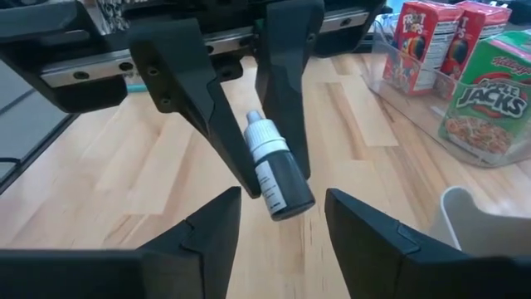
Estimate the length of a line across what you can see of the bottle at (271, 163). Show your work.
True size ≈ 1.6 cm
Opposite edges: (256, 170), (292, 155)
Apparent size = sqrt((292 - 256)^2 + (170 - 155)^2) = 39 px
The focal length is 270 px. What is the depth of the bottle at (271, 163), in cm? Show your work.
Depth = focal length * true size / apparent size = 270 * 1.6 / 39 = 11.1 cm
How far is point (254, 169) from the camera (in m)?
0.112
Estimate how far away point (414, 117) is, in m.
0.369
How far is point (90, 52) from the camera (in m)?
0.123
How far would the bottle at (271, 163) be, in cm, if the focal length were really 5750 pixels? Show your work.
Depth = focal length * true size / apparent size = 5750 * 1.6 / 39 = 235.9 cm
